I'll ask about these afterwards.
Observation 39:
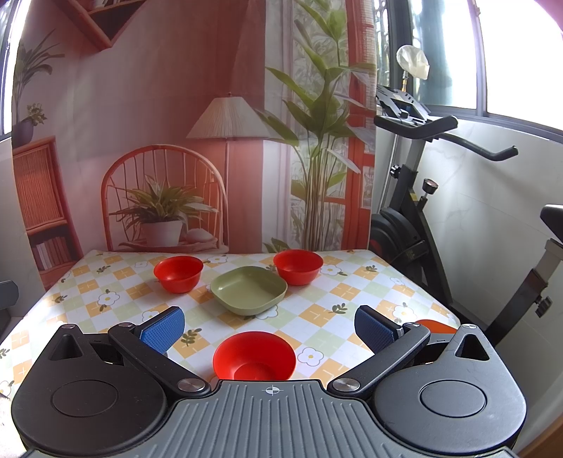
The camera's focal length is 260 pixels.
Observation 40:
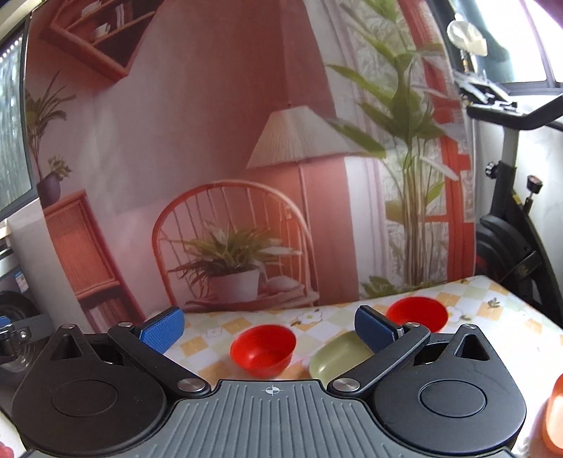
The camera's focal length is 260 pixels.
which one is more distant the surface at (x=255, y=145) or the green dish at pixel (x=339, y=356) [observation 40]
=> the surface at (x=255, y=145)
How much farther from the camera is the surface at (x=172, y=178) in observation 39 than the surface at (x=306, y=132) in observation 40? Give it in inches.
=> 7.4in
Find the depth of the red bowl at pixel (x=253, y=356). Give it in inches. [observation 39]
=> approximately 15.8in
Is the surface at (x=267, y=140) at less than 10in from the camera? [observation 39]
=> no
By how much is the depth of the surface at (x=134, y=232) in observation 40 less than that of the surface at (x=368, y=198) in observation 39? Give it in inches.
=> 10.0in
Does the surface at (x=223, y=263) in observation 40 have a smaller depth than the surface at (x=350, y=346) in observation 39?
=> no
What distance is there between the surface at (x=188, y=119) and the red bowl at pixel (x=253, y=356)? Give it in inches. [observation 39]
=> approximately 25.3in
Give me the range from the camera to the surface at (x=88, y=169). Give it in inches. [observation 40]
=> approximately 21.9in
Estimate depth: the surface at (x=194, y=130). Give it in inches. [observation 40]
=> approximately 21.6in
